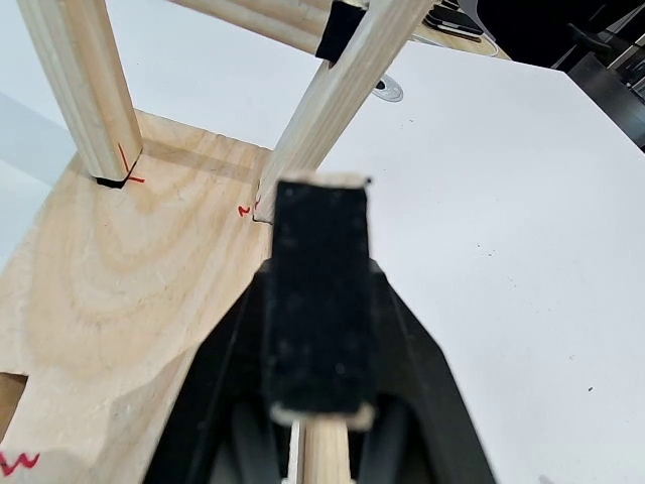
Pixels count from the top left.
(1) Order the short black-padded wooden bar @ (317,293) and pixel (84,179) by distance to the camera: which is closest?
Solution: The short black-padded wooden bar @ (317,293), it seems.
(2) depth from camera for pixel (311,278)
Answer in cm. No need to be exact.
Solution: About 6cm from the camera.
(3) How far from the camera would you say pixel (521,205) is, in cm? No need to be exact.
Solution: I'd say 37cm.
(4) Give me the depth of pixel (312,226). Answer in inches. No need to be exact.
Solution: The depth is 3in.
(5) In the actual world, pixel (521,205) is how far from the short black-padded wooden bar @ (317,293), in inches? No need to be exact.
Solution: I'd say 15in.
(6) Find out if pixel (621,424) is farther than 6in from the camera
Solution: Yes.
